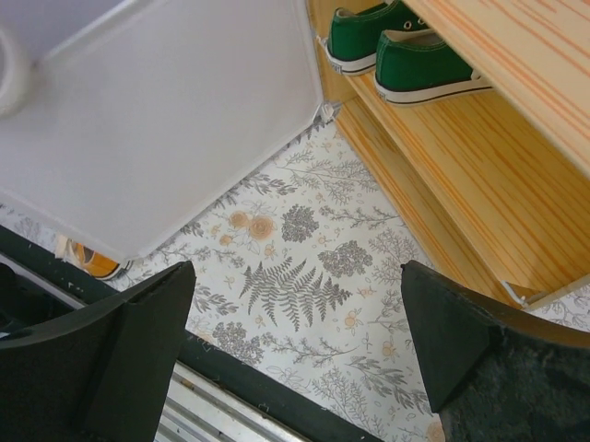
(1) If something is placed just left of the green sneaker at [351, 43] in the picture, is it on the side of the green sneaker at [351, 43] that faces the white knob at [15, 63]?
1) yes 2) no
Solution: 1) yes
(2) If someone behind the camera can't find the white knob at [15, 63], should I say check to the right or left of the green sneaker at [351, 43]?
1) right 2) left
Solution: 2) left
